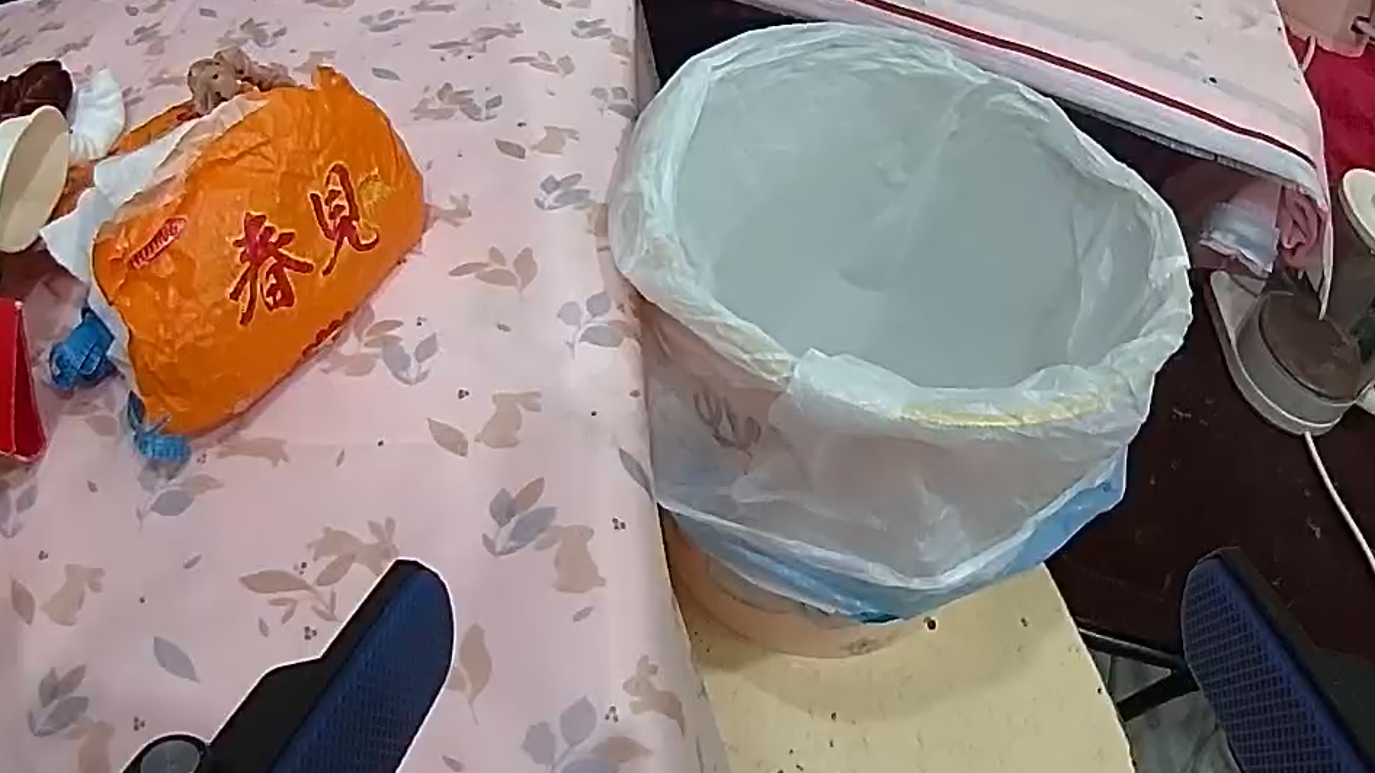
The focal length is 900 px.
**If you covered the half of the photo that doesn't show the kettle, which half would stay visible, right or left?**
right

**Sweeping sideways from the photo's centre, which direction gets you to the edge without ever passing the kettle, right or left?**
left

